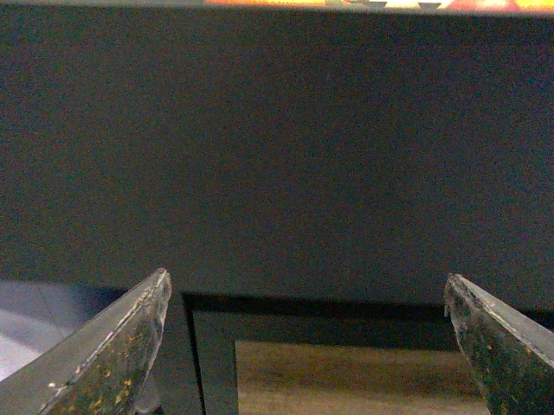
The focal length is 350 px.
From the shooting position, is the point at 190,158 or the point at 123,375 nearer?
the point at 123,375

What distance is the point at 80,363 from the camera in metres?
0.07

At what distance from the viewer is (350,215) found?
22.1 centimetres

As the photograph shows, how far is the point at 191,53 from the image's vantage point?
6.93 inches

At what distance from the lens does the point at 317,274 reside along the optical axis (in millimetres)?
243

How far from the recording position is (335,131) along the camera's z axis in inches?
7.69

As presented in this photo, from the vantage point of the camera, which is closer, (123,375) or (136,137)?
(123,375)

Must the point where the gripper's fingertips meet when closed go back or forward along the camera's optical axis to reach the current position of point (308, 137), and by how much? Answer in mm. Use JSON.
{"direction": "forward", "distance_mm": 96}

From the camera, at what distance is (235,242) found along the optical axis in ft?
0.76

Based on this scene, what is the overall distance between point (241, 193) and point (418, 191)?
109 mm

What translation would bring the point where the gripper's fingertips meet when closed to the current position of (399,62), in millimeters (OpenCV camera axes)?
(54, -98, 74)

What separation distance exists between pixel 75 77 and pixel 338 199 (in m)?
0.16

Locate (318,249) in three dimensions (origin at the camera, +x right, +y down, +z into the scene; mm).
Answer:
(28, 25, 233)

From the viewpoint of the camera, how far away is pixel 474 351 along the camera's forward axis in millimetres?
87

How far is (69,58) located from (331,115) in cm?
14.1

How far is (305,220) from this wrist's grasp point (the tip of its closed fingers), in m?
0.12

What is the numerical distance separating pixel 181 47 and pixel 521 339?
18.1 cm

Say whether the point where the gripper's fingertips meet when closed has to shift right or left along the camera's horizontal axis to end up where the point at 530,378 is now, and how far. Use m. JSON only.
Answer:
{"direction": "right", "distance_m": 0.044}

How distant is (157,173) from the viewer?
0.21 metres

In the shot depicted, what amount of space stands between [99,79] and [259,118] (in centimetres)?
8.7

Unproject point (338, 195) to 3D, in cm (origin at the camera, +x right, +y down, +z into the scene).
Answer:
(3.8, -1.0, 21.5)

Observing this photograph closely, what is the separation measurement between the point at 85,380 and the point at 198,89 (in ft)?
0.51

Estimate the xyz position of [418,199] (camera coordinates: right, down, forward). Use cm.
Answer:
(8.8, -0.8, 21.3)

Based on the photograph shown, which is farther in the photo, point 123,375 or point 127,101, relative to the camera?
point 127,101

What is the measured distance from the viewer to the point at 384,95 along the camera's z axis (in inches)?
7.26
